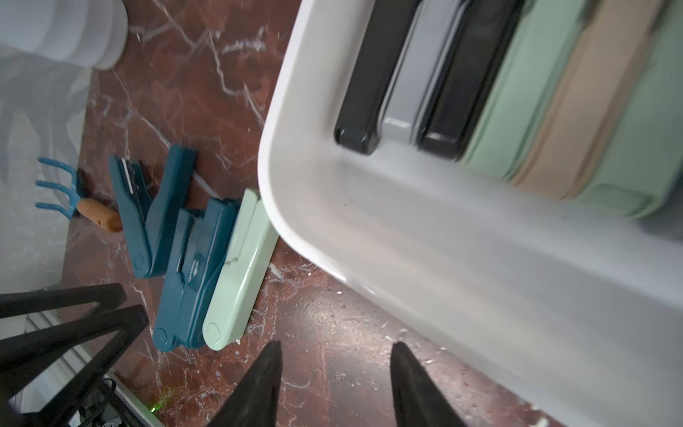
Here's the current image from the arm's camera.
[request] Estimate how much forward motion is left before the fingertips draw even with the white storage box at <537, 285>. Reply in plain English.
[reply] 53 mm.
[request] In the left-right direction, how far is the white storage box at <537, 285> from the fingers? Reply in plain English.
[reply] Probably 125 mm right.
